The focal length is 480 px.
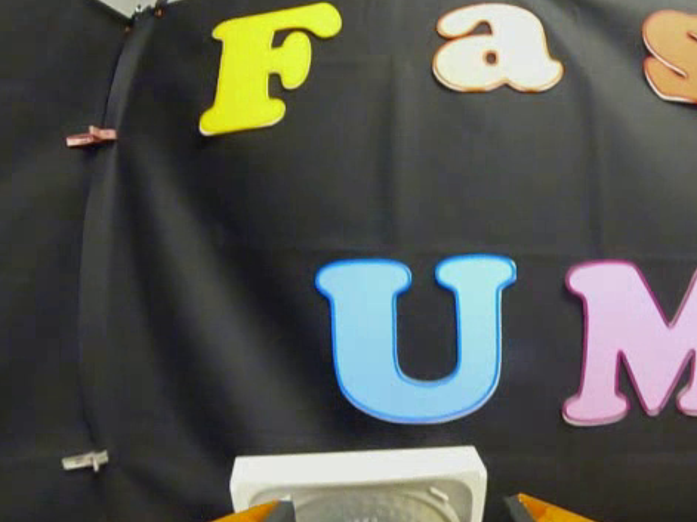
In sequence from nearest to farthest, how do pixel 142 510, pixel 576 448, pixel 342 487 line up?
pixel 342 487 < pixel 576 448 < pixel 142 510

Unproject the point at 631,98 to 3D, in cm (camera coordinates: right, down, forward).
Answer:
(48.1, -33.4, 67.4)

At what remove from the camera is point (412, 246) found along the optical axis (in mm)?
754

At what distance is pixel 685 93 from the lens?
0.645 m

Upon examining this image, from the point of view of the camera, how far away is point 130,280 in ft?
2.830

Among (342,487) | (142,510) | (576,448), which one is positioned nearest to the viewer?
(342,487)

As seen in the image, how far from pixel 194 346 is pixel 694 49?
1150 mm

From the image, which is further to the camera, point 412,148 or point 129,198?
point 129,198

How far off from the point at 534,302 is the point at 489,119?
35.3cm

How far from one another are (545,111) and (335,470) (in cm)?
69.2

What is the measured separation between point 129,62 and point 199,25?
18.8 cm

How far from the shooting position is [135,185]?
2.882 ft

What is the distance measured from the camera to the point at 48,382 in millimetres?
734

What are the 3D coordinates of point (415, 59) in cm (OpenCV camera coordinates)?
(11.0, -41.1, 77.3)

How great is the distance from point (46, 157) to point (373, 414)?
824 mm

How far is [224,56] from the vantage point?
86.3 centimetres

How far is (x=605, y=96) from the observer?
2.251 ft

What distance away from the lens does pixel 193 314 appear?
83.1 cm

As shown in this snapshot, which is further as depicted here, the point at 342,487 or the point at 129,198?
the point at 129,198

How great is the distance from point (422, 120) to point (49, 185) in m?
0.712

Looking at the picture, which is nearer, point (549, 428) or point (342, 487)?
point (342, 487)

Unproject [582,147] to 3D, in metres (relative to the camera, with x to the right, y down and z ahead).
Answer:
(0.381, -0.221, 0.695)

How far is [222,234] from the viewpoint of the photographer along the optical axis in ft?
2.734
